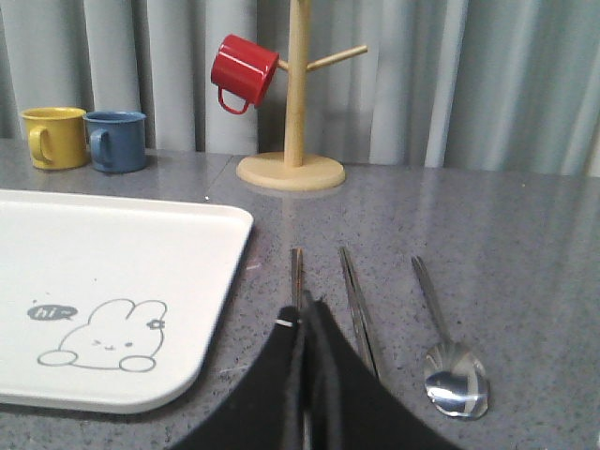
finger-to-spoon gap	19 cm.
